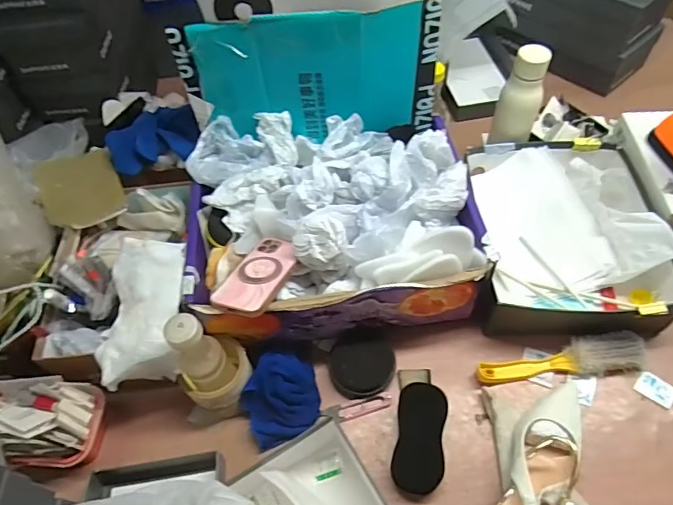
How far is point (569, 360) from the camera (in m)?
0.640
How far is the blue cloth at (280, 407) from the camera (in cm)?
63.8
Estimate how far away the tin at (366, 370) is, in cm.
66.6
